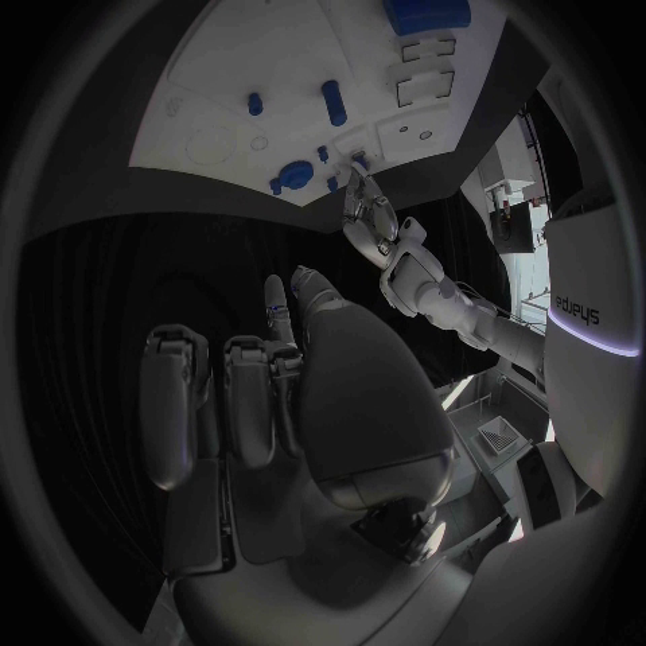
Could you work out the distance between the spot at pixel [257, 155] and the spot at pixel [242, 162] (centimetres)?
2.3 cm
Is the gap between the camera and the spot at pixel [463, 217] smaller than 50 cm?
no
Compute the depth of the spot at pixel [250, 171] in camera coordinates. (in centimetres)
23.6 cm
Which is at a greater distance from the camera, the spot at pixel [463, 246] or the spot at pixel [242, 162]?
the spot at pixel [463, 246]
